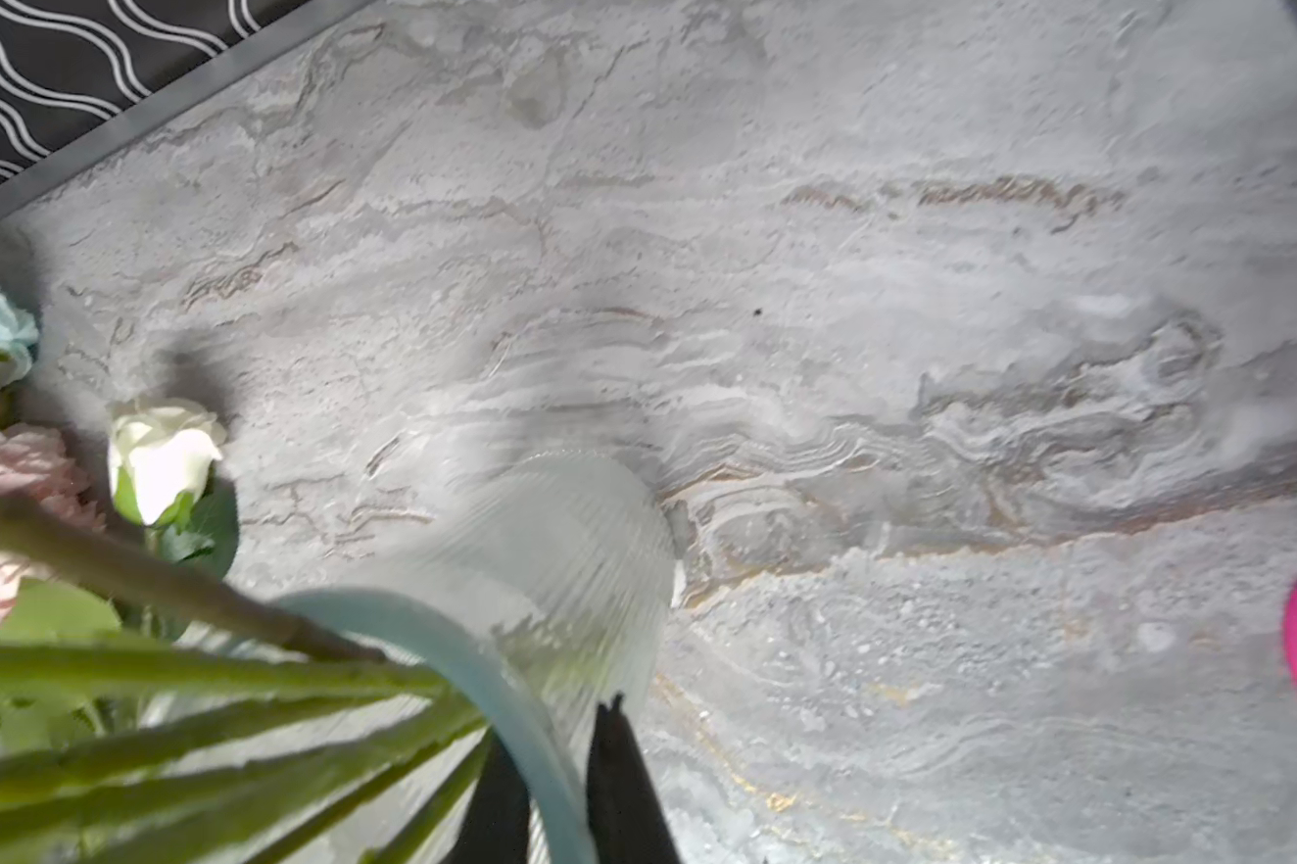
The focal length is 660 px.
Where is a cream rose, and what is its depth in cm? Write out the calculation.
Location: (166, 437)
Endpoints: (167, 400), (167, 523)
Apparent size = 523 - 400 = 123 px
True size ~ 5.5 cm
Depth = focal length * true size / apparent size = 660 * 5.5 / 123 = 29.5 cm
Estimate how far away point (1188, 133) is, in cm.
25.0
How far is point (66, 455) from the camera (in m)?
0.369
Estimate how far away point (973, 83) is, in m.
0.270
